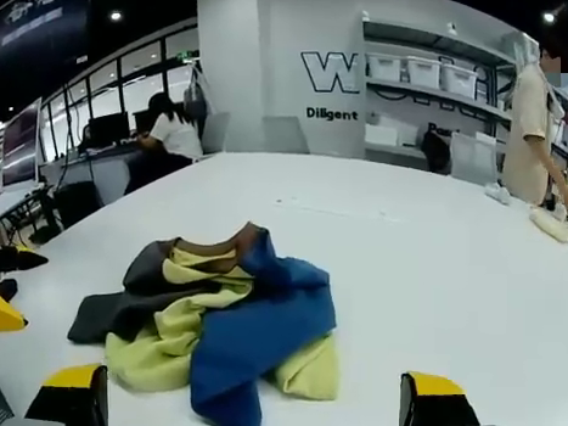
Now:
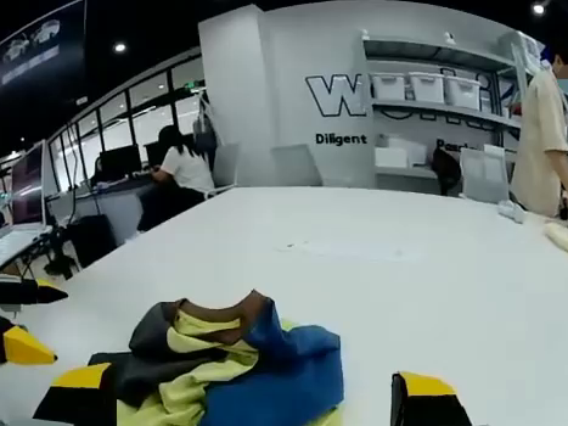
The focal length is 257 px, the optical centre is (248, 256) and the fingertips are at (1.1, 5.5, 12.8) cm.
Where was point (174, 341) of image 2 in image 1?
[170, 271]
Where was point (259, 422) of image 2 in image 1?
[255, 346]
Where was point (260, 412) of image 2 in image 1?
[256, 336]
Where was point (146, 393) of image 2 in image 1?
[140, 326]
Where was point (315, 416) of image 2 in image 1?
[309, 341]
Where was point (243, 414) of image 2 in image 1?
[239, 338]
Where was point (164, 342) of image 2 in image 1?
[160, 273]
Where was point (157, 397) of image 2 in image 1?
[152, 327]
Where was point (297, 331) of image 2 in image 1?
[290, 260]
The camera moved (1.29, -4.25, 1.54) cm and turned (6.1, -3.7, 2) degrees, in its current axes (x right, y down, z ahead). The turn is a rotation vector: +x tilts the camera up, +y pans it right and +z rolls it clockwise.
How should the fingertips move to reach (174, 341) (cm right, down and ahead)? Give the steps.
In image 1: (170, 271)
Lens distortion: too large to triangulate
Depth by eye ≈ 25.6 cm
Right of the camera ≈ -7.9 cm
Down from the camera ≈ 9.1 cm
Offset = (right, down, depth) - fingertips = (-7.9, 9.1, 25.6) - (1.1, 5.5, 12.8) = (-9.0, 3.6, 12.8) cm
Between the fingers? no
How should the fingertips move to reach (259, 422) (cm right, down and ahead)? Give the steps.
In image 1: (255, 346)
Lens distortion: too large to triangulate
Depth by eye ≈ 17.8 cm
Right of the camera ≈ 0.9 cm
Down from the camera ≈ 13.6 cm
Offset = (right, down, depth) - fingertips = (0.9, 13.6, 17.8) - (1.1, 5.5, 12.8) = (-0.2, 8.1, 5.0) cm
Between the fingers? no
